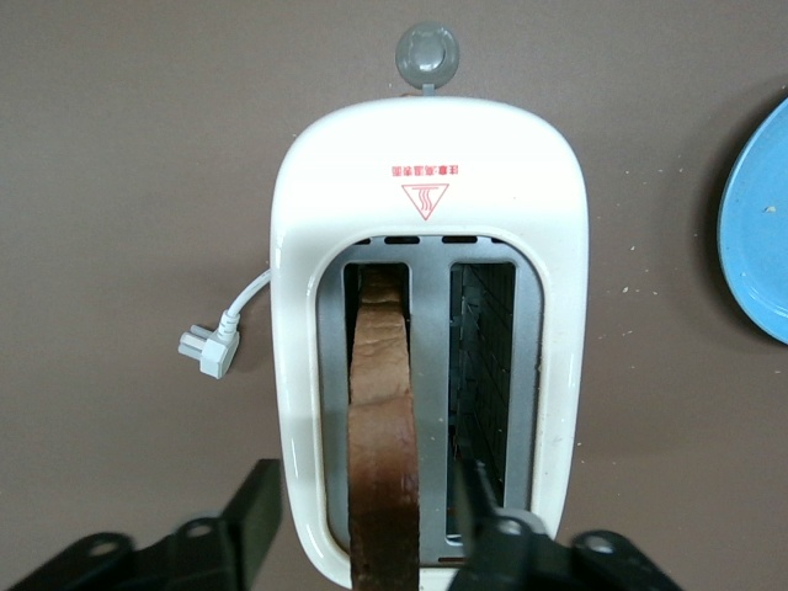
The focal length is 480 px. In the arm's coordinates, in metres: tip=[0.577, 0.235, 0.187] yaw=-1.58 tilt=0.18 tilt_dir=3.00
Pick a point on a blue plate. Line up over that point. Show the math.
Blue plate: pixel (754, 214)
Spot straight below the gripper: (368, 481)
Error right in the image: about 0.253 m
Error up in the image: about 0.071 m
Image right, in the arm's axes = (cos(yaw), sin(yaw)) = (cos(-1.58), sin(-1.58)) = (-0.009, -1.000)
Image up, in the arm's axes = (-sin(yaw), cos(yaw)) = (1.000, -0.009)
Move = error right * image right + error up * image up = 0.253 * (-0.009, -1.000) + 0.071 * (1.000, -0.009) = (0.069, -0.254) m
Goal = tip + move = (0.577, 0.235) + (0.069, -0.254) = (0.646, -0.019) m
Distance to move = sqrt(0.069^2 + (-0.254)^2) = 0.263 m
Lined up to begin with (within 0.02 m)? 0.263 >= 0.02, so no
